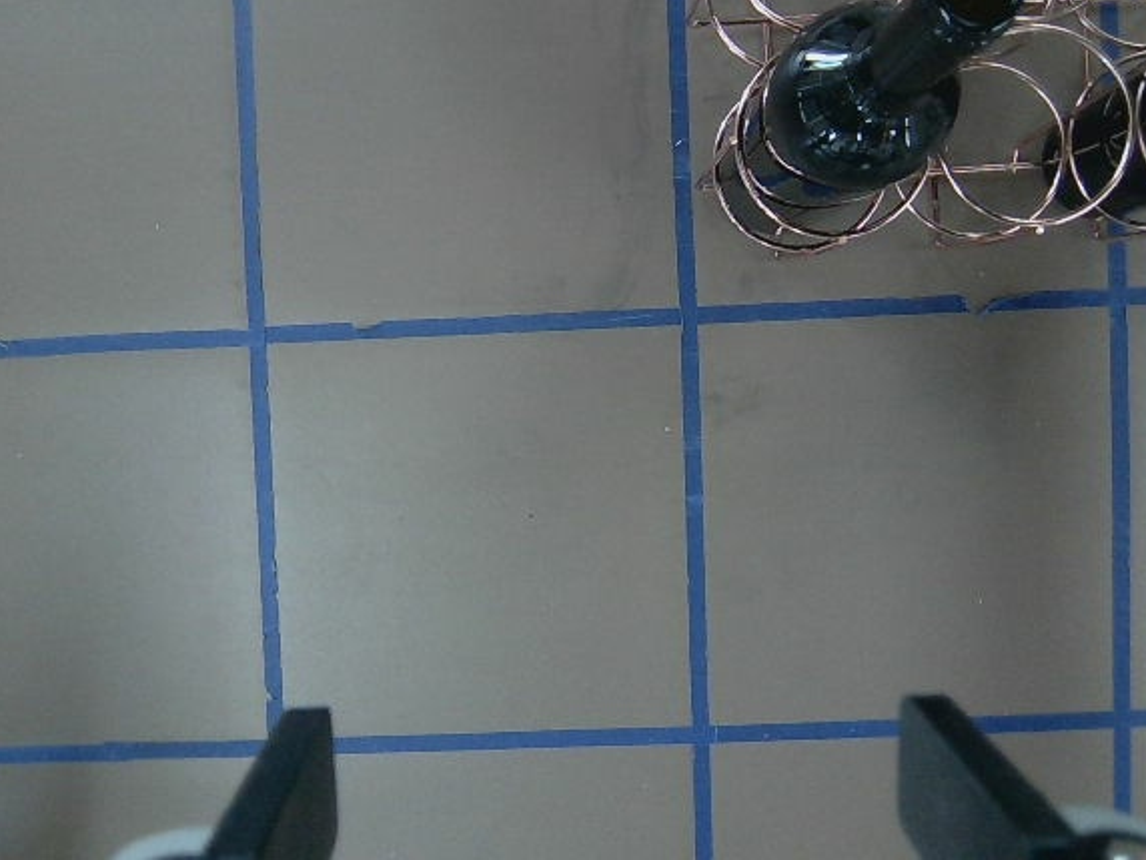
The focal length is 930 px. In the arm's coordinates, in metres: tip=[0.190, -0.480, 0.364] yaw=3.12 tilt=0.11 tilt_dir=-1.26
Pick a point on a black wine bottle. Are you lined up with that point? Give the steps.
Black wine bottle: at (864, 89)
Going straight down, the gripper lands at: (589, 488)
Gap right in the picture ≈ 0.100 m
Gap up in the picture ≈ 0.162 m
Picture right, in the arm's axes = (cos(yaw), sin(yaw)) = (cos(3.12), sin(3.12)) = (-1.000, 0.022)
Picture up, in the arm's axes = (-sin(yaw), cos(yaw)) = (-0.022, -1.000)
Move = gap right * picture right + gap up * picture up = 0.100 * (-1.000, 0.022) + 0.162 * (-0.022, -1.000) = (-0.104, -0.160) m
Target = tip + move = (0.190, -0.480) + (-0.104, -0.160) = (0.086, -0.640) m
Length of the move = sqrt((-0.104)^2 + (-0.160)^2) = 0.191 m
Lined up (within 0.02 m)? 0.191 >= 0.02, so no
